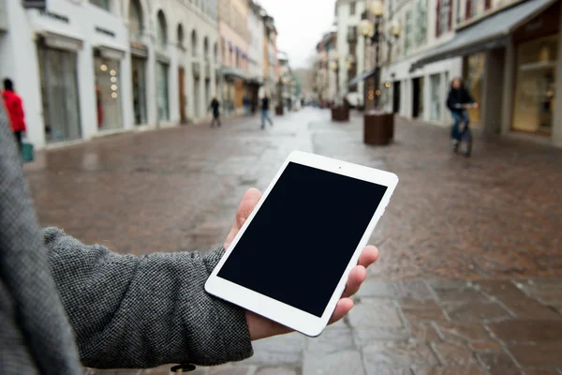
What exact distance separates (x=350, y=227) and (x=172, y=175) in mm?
8772

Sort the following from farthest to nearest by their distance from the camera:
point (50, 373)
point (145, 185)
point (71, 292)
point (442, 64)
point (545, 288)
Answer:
1. point (442, 64)
2. point (145, 185)
3. point (545, 288)
4. point (71, 292)
5. point (50, 373)

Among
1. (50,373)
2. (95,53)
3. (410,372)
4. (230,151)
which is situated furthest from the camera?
(95,53)

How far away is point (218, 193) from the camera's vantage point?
800cm

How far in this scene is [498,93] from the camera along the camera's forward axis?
19.7 metres

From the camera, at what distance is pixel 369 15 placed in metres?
48.8

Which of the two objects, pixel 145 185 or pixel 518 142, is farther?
pixel 518 142

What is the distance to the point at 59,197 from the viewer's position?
304 inches

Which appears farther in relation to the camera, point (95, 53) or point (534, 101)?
point (95, 53)

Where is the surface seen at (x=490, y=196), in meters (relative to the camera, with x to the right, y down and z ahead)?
(2.85, 0.12, 7.30)

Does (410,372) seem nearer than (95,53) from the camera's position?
Yes

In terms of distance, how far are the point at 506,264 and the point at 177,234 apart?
125 inches

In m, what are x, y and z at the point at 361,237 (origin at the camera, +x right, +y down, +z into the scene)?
(0.19, 0.12, 1.28)

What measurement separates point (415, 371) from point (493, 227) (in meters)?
3.33

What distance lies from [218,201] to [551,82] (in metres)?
11.8

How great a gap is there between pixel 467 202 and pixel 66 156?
10.4 meters

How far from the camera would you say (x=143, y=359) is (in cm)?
113

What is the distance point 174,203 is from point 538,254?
176 inches

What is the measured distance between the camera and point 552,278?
4125mm

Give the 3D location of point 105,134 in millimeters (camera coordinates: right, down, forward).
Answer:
(-6661, -2007, 20328)

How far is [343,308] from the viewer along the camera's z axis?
46.3 inches

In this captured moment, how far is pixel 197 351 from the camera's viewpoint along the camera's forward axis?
1142 mm

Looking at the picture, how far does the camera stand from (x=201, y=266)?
128 cm
